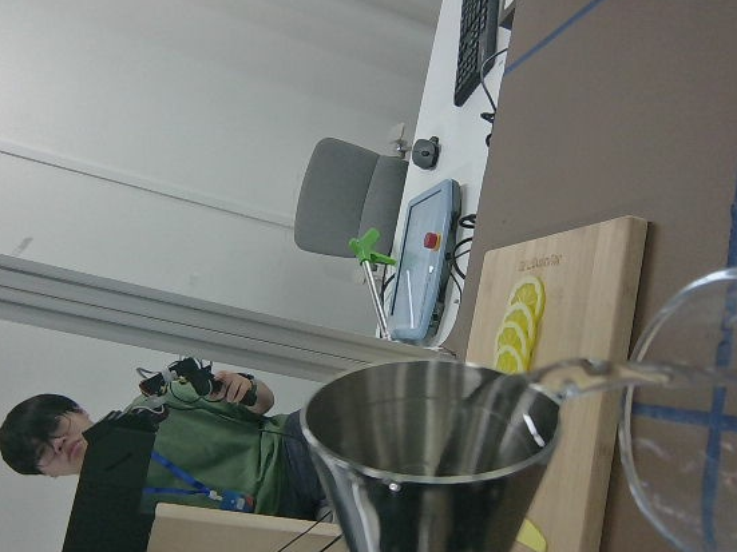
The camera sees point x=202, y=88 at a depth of 104 inches.
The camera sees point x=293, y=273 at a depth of 105 inches.
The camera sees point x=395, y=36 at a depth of 106 inches.
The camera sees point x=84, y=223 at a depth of 97 inches.
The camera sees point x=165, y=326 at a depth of 25 inches.
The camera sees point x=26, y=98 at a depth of 96 inches.
